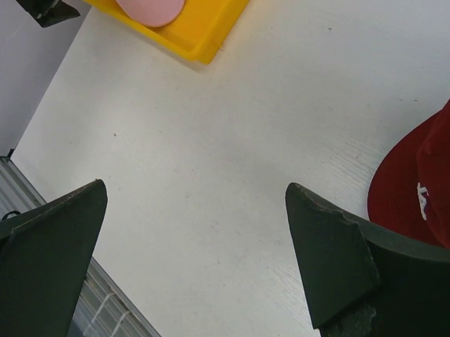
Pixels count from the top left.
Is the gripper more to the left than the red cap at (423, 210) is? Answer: yes
